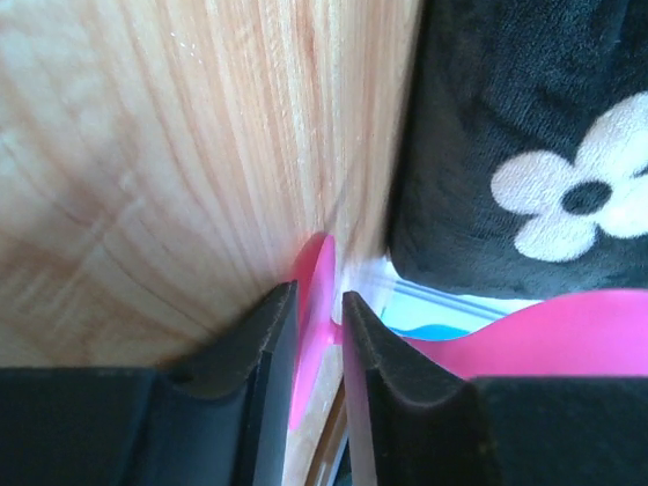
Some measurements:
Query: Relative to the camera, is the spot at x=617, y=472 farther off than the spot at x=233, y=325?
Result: no
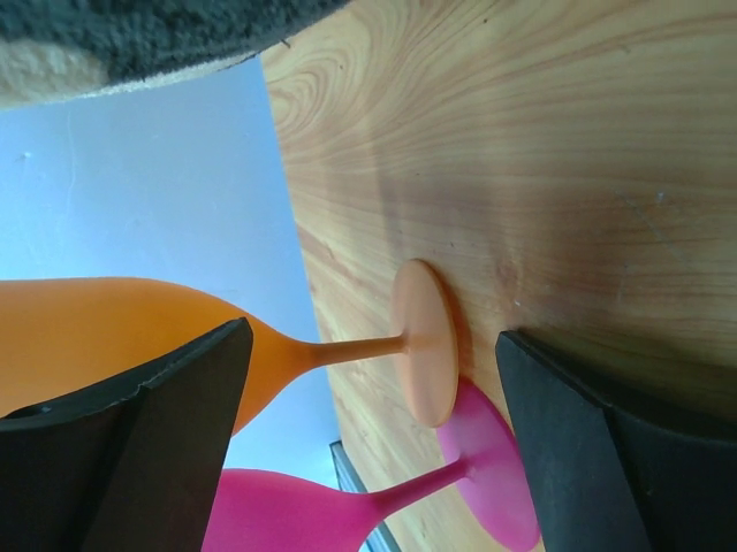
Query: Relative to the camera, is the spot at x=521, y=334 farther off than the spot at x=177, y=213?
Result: no
